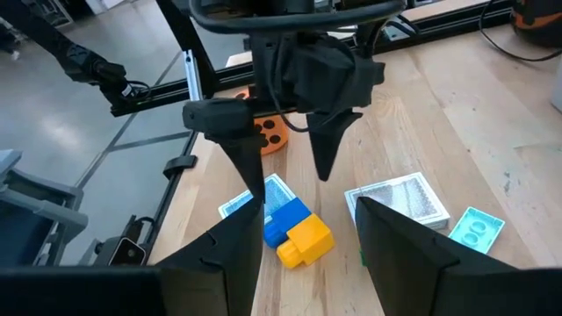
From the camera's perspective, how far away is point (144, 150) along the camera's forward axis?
2141 millimetres

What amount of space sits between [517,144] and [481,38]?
27.9 cm

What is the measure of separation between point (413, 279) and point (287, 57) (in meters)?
0.191

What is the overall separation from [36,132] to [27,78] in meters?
2.266

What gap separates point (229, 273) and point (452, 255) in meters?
0.049

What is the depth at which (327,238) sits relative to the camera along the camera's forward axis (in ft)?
0.960

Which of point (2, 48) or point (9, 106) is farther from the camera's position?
point (2, 48)

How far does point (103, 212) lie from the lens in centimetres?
176.2

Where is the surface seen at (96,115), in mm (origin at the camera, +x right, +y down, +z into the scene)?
(-1908, -451, 2884)

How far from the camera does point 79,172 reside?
2.184 m

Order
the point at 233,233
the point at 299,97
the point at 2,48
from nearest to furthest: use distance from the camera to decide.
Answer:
the point at 233,233 → the point at 299,97 → the point at 2,48

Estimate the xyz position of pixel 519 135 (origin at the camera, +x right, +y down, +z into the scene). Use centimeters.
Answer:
(29.1, -2.9, 34.3)

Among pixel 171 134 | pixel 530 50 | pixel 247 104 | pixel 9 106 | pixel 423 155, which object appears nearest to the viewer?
pixel 247 104

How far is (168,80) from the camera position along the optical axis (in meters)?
2.839

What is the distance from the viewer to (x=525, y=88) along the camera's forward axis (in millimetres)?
396

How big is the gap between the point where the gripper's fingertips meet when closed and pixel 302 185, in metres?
0.277

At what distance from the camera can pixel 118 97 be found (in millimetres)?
685

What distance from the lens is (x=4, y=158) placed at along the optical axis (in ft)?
2.958

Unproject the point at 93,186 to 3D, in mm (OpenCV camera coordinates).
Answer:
(-1340, 193, 1998)

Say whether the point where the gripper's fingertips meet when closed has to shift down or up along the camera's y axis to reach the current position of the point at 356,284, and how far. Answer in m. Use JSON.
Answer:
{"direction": "down", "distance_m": 0.104}

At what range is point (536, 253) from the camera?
0.825 ft

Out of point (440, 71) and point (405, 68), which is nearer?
point (440, 71)

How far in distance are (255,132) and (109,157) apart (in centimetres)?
241.0

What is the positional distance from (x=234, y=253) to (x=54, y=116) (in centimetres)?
411.5

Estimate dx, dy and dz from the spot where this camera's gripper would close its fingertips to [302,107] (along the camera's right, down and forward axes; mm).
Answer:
(7, -62, 130)

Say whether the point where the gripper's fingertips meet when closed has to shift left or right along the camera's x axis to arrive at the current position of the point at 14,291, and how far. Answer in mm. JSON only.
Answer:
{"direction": "left", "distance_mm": 44}

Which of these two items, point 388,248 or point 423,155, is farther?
point 423,155
